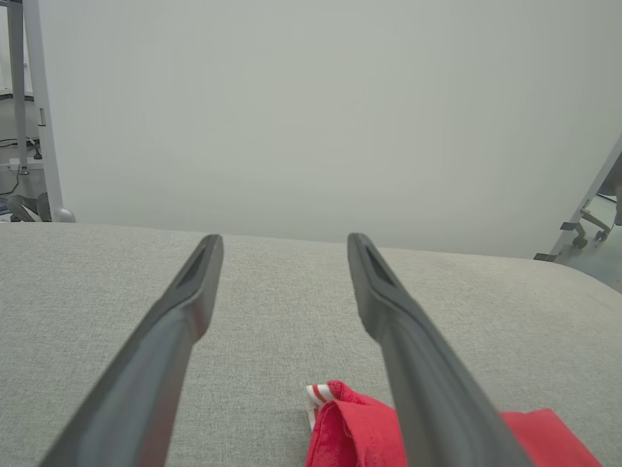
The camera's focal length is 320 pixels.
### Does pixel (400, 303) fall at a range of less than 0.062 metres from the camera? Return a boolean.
false

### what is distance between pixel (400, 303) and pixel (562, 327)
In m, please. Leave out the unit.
0.469

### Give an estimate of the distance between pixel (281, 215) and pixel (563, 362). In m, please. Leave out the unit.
0.522

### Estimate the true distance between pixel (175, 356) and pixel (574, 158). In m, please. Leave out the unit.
0.927

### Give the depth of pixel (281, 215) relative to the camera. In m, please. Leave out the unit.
0.719

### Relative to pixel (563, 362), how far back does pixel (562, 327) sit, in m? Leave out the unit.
0.064

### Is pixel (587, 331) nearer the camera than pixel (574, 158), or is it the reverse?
pixel (587, 331)

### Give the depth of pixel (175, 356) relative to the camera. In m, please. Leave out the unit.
0.067

